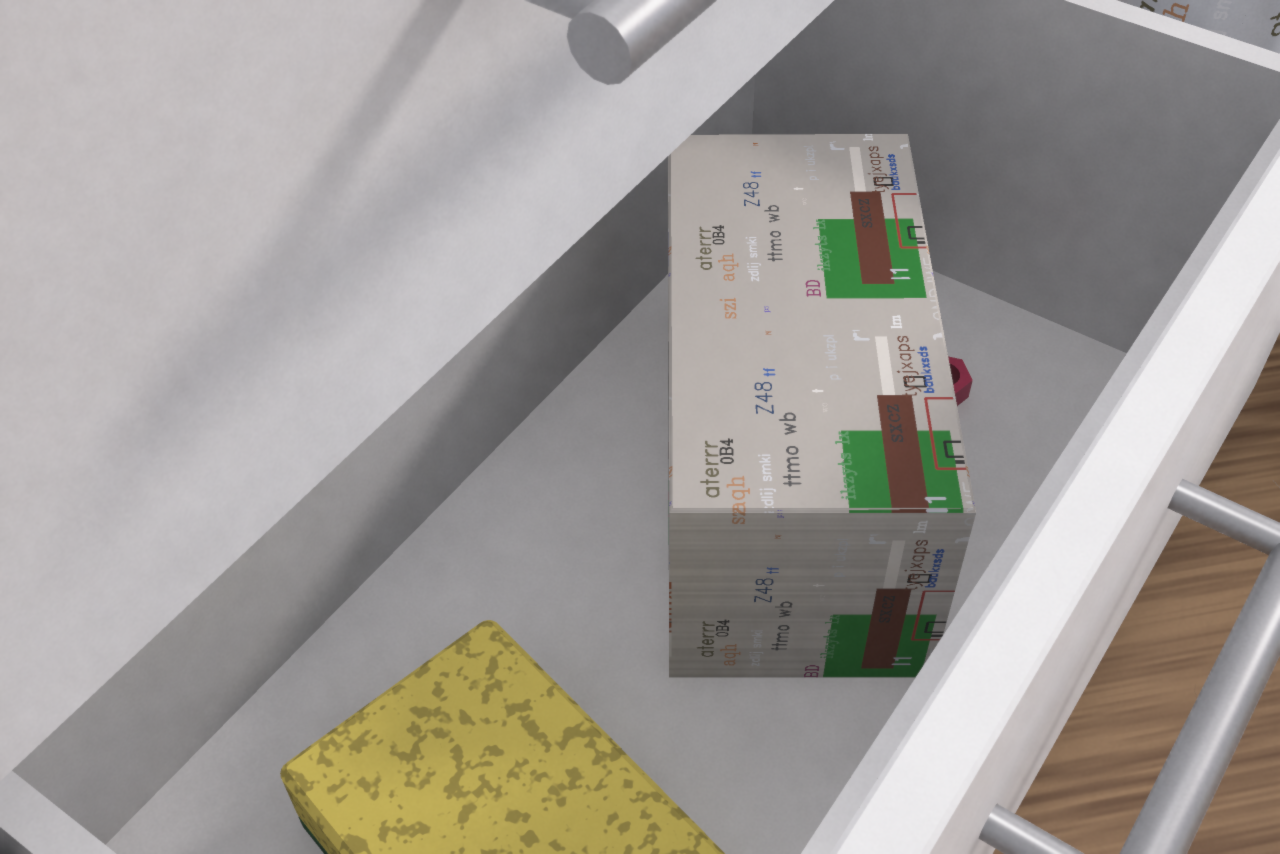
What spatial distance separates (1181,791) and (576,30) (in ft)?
0.64

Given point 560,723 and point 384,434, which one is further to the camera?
point 384,434

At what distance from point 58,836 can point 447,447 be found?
0.638 ft

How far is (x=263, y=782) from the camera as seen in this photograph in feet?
1.22

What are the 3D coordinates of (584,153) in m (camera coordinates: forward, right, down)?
(0.264, -0.010, -0.051)

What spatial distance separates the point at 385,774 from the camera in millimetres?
341

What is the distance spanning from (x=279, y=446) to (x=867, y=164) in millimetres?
241

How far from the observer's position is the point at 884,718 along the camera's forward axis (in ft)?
1.25

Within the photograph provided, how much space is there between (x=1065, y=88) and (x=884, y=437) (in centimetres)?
14.0

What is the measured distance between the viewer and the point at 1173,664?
405 mm

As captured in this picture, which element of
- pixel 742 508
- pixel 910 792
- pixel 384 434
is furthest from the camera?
pixel 384 434

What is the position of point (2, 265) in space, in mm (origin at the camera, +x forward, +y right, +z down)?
(164, -74, -19)

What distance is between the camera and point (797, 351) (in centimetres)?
36.6

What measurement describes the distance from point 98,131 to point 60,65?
10mm

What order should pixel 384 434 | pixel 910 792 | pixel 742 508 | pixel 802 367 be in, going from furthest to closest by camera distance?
pixel 384 434
pixel 802 367
pixel 742 508
pixel 910 792

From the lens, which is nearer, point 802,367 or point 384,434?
point 802,367

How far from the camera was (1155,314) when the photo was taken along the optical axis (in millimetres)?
318

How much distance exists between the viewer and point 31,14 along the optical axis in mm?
153

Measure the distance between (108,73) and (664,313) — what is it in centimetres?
32.6

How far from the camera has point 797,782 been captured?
1.213 ft

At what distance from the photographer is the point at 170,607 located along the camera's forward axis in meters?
0.22

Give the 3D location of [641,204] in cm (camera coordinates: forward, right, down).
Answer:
(45.6, 0.0, -7.1)
